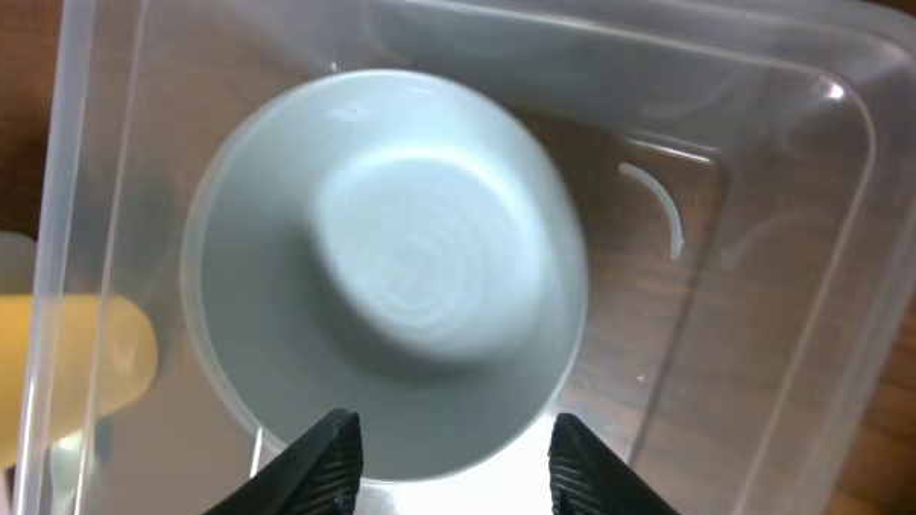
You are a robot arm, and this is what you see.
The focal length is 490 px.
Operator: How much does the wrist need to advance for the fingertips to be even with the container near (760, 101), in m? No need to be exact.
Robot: Approx. 0.10 meters.
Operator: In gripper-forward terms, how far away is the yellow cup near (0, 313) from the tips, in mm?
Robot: Approx. 99 millimeters.
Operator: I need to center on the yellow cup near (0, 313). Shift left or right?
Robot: Left.
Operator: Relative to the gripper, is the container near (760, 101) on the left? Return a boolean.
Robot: False
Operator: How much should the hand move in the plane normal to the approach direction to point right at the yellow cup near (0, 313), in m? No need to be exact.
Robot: Left: 0.18 meters; down: 0.03 meters.
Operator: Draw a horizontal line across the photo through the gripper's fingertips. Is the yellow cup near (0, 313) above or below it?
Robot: Above.
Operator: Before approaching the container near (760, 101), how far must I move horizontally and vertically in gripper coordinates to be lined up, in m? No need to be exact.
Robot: Right: 0.10 meters; up: 0.06 meters.
